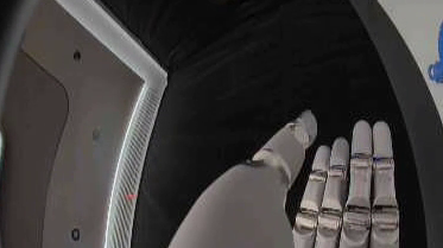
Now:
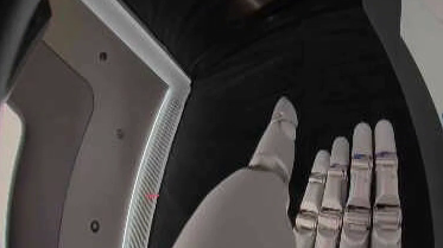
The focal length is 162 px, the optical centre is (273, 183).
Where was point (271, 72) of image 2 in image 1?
[247, 59]
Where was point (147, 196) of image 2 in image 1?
[127, 197]
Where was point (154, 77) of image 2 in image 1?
[129, 73]
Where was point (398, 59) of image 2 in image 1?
[377, 29]
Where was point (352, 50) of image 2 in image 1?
[330, 31]
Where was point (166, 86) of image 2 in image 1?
[142, 81]
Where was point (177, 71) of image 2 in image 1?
[153, 65]
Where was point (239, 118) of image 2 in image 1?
[215, 107]
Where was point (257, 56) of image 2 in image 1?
[233, 43]
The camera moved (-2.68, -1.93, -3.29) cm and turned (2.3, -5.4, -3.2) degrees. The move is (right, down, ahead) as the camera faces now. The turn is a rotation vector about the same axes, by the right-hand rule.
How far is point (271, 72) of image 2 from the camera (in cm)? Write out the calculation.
Match in image 1: (247, 59)
Lens distortion: too large to triangulate
Depth by eye ≈ 100.2 cm
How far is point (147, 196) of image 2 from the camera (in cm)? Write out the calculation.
Match in image 1: (127, 197)
Lens distortion: too large to triangulate
Depth by eye ≈ 125.8 cm
